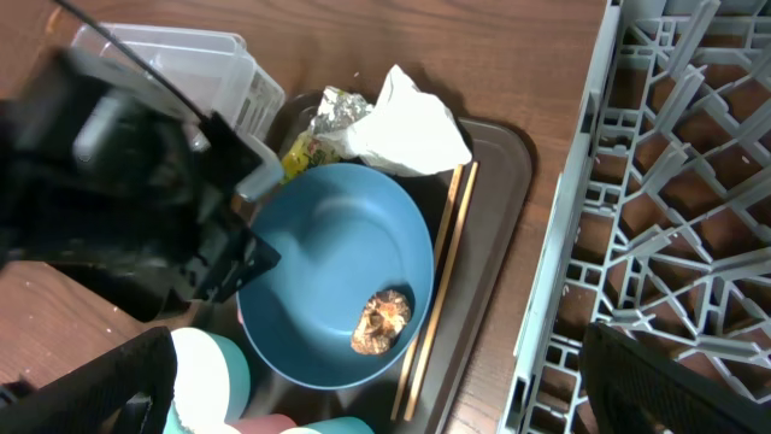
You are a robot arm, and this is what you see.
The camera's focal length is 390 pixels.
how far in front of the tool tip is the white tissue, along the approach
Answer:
Still 305 millimetres.
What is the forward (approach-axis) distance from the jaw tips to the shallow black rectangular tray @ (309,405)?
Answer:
About 197 millimetres along the axis.
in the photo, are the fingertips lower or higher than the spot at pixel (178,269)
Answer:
The fingertips are lower in the photo.
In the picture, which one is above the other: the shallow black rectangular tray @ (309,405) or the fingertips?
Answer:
The fingertips appear above the shallow black rectangular tray @ (309,405) in the picture.
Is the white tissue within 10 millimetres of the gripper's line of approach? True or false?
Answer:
False.
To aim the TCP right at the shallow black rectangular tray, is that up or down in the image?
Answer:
Go down to aim at the shallow black rectangular tray.
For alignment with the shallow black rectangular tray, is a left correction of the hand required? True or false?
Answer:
True.
